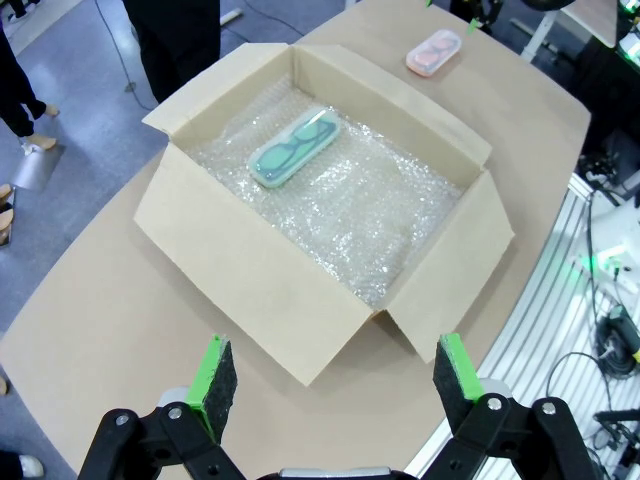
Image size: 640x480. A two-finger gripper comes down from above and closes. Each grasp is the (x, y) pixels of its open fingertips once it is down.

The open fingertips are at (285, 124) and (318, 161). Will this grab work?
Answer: Yes

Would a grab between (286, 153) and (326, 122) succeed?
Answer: No

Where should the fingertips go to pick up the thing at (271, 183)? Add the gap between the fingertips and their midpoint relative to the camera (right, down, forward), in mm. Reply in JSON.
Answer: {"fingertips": [[275, 131], [316, 164]], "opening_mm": 90, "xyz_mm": [-38, -151, 547]}

